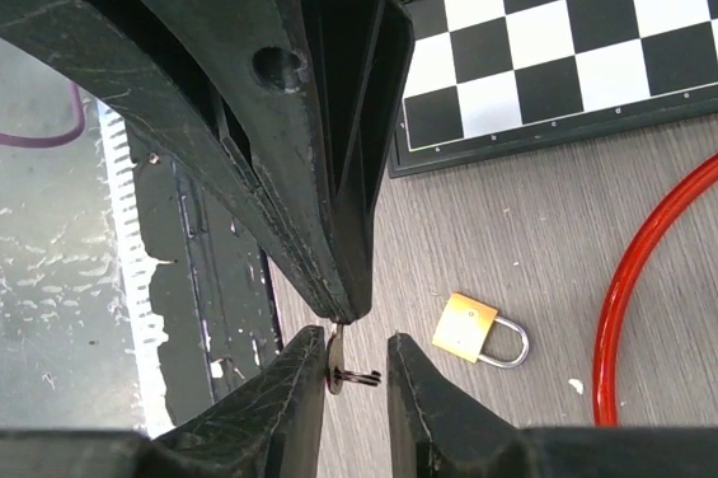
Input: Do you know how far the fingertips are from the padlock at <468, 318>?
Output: It's 20.9 cm.
